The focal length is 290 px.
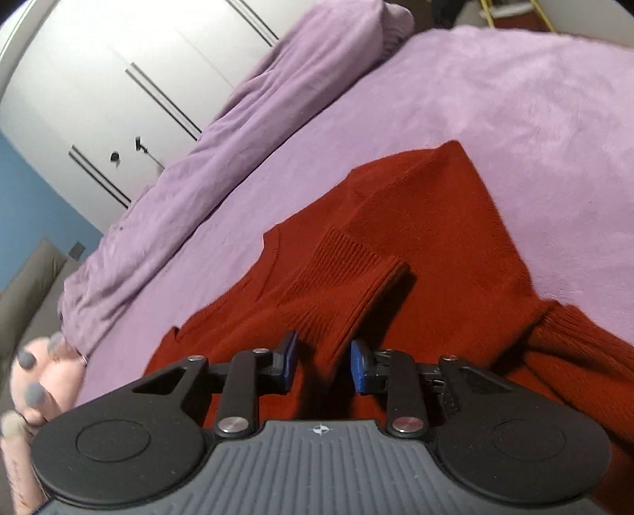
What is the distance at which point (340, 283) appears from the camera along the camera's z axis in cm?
15.4

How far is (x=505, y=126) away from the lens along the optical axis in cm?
17.4

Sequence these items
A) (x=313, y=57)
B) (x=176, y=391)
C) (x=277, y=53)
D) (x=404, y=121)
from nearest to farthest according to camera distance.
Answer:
(x=176, y=391), (x=404, y=121), (x=313, y=57), (x=277, y=53)

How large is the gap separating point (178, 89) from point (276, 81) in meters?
1.455

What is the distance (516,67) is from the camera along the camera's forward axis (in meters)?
0.202

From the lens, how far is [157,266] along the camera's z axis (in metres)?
0.585

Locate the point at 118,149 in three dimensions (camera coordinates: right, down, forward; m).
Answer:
(-1.447, -0.855, 1.606)

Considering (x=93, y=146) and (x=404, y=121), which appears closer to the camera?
(x=404, y=121)

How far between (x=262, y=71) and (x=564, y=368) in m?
0.852

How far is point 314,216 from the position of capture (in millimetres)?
247

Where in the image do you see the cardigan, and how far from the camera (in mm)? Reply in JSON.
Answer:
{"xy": [436, 214], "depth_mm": 155}

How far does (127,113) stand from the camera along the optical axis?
4.844ft

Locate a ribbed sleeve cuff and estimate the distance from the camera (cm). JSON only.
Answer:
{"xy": [349, 273], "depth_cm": 15.5}

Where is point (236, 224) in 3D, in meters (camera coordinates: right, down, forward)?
(-0.127, -0.066, 0.421)

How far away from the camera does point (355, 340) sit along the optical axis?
4.67 inches

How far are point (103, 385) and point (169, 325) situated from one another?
1.017ft

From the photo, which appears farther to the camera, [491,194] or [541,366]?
[491,194]

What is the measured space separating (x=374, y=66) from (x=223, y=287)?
0.536 meters

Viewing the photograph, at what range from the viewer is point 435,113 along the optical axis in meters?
0.243
